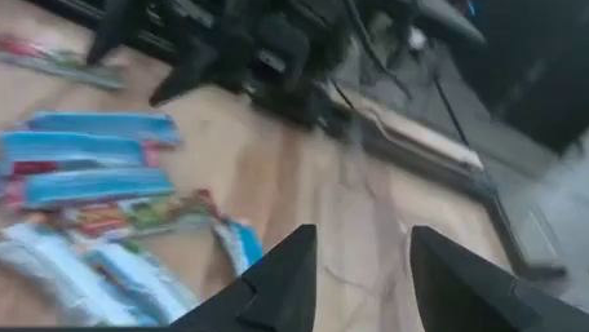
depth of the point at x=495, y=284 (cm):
6.9
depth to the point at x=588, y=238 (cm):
310.6
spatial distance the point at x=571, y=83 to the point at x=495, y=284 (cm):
443.6
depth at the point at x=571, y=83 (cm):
364.4
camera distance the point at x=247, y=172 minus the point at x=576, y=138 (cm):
-346.7
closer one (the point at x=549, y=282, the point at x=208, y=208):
point at x=208, y=208
